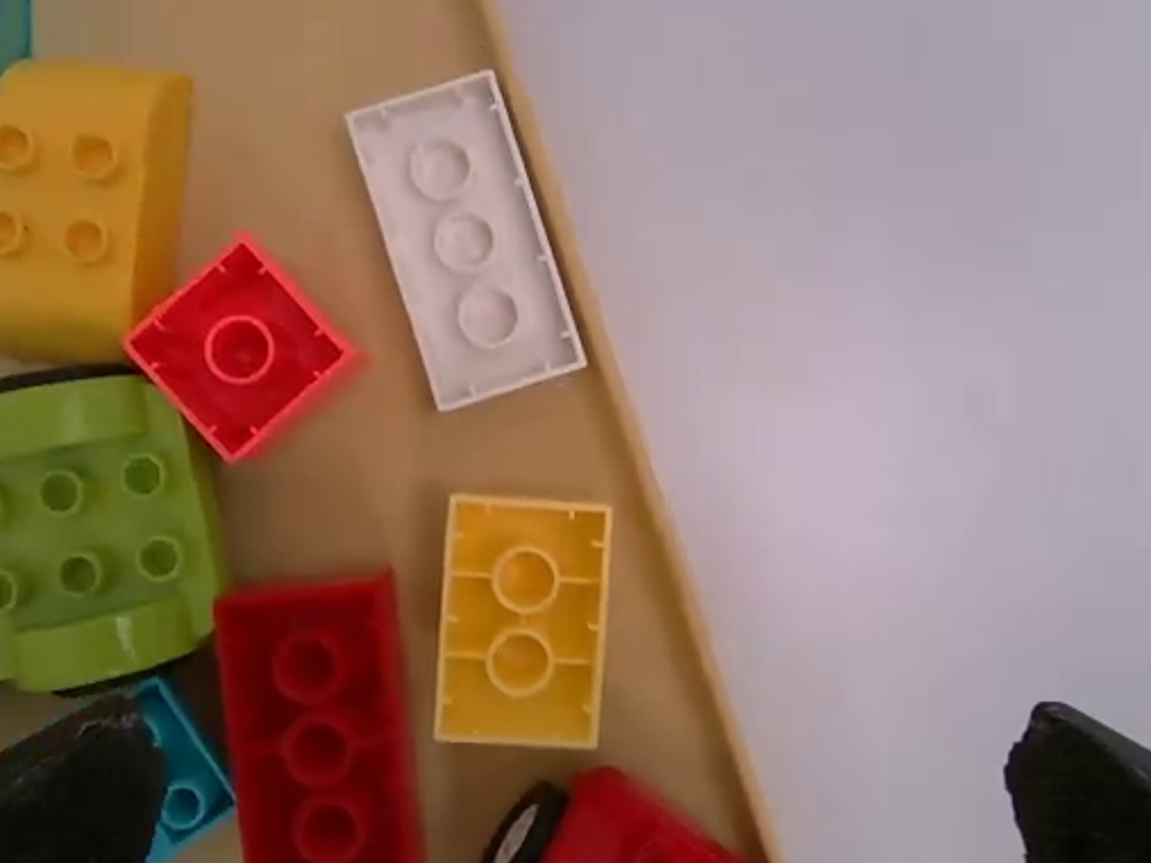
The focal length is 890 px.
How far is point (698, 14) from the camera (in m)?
0.20
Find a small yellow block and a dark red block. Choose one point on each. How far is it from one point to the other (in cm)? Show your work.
Small yellow block: at (525, 621), depth ≈ 17.4 cm
Dark red block: at (321, 743), depth ≈ 17.3 cm
Offset in the image plane ≈ 4.7 cm
Depth offset = 17.4 - 17.3 = 0.1 cm
Distance = √(offset in the image plane² + depth offset²) = √(4.7² + 0.1²) = 4.7 cm
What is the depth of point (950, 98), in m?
0.20
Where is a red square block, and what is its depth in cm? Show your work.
Location: (244, 350)
Edge pixels: (183, 288), (296, 413)
Size in pixels = √((296 - 183)² + (413 - 288)²) = 169 px
Physical size ≈ 3.3 cm
Distance from the camera = focal length × physical size / size in pixels = 890 × 3.3 / 169 = 17.4 cm
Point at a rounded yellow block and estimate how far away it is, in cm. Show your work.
Location: (78, 210)
Edge pixels: (63, 361), (94, 63)
Size in pixels = √((94 - 63)² + (361 - 63)²) = 300 px
Physical size ≈ 6.0 cm
Distance from the camera = focal length × physical size / size in pixels = 890 × 6.0 / 300 = 17.8 cm
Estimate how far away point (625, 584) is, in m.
0.19
